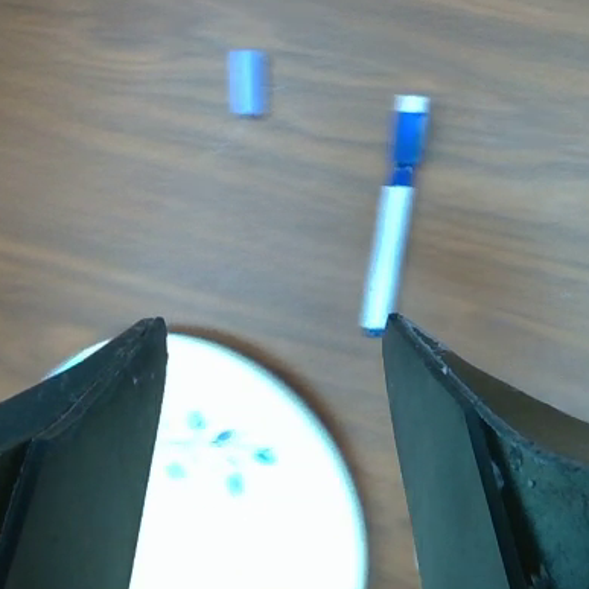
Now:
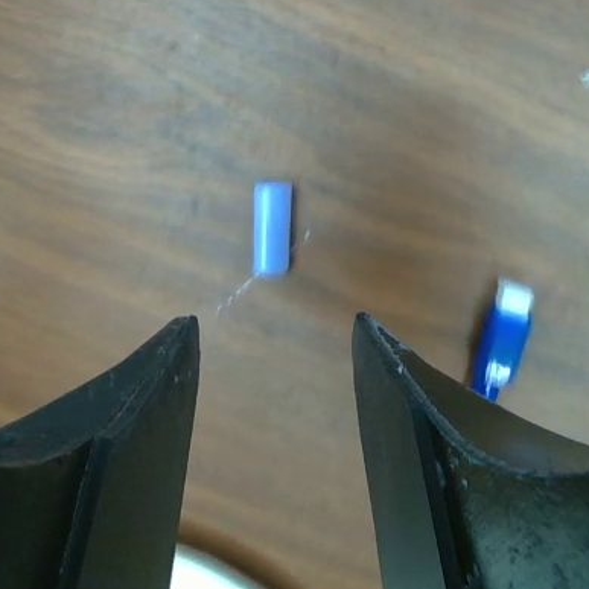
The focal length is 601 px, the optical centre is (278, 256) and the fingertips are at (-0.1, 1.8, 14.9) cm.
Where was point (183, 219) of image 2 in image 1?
[191, 92]
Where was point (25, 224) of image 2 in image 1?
[81, 113]
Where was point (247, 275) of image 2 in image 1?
[235, 124]
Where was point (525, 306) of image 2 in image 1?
[421, 107]
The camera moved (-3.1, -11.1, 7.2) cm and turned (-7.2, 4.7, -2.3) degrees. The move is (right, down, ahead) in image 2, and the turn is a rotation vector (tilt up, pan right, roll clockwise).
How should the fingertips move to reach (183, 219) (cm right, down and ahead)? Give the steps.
Same point in image 1: (191, 92)
Lens distortion: small
Corrected for the turn = (191, 92) rotated by (7.2, -4.7, 2.3) degrees = (143, 0)
Parallax in y = 0 - 219 = -219 px
Pixels from centre = 0 - 256 = -256 px
Depth = (focal length × move down - pixels from centre × move ahead) / parallax = (601 × (-11.1) - (-256) × 7.2) / (-219) = (-6671.1 - (-1843.2)) / (-219) = -4827.9 / (-219) = 22.0 cm
Right of the camera = (x - centre x) × depth / focal length = (183 - 278) × 22.0 / 601 = -3.5 cm
Down from the camera = (y - centre y) × depth / focal length = (219 - 256) × 22.0 / 601 = -1.4 cm
Offset = (right, down, depth) - fingertips = (-3.5, -1.4, 22.0) - (-0.1, 1.8, 14.9) = (-3.4, -3.2, 7.1) cm
Would closing now pinch that exact spot? no
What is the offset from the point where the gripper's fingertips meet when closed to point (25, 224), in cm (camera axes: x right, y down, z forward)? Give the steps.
Same point in image 1: (81, 113)
Lens distortion: small
Corrected for the turn = (81, 113) rotated by (7.2, -4.7, 2.3) degrees = (23, 15)
Parallax in y = 15 - 224 = -209 px
Pixels from centre = 15 - 256 = -241 px
Depth = (focal length × move down - pixels from centre × move ahead) / parallax = (601 × (-11.1) - (-241) × 7.2) / (-209) = (-6671.1 - (-1735.2)) / (-209) = -4935.9 / (-209) = 23.6 cm
Right of the camera = (x - centre x) × depth / focal length = (25 - 278) × 23.6 / 601 = -9.9 cm
Down from the camera = (y - centre y) × depth / focal length = (224 - 256) × 23.6 / 601 = -1.3 cm
Offset = (right, down, depth) - fingertips = (-9.9, -1.3, 23.6) - (-0.1, 1.8, 14.9) = (-9.8, -3.1, 8.7) cm
Would closing now pinch that exact spot? no
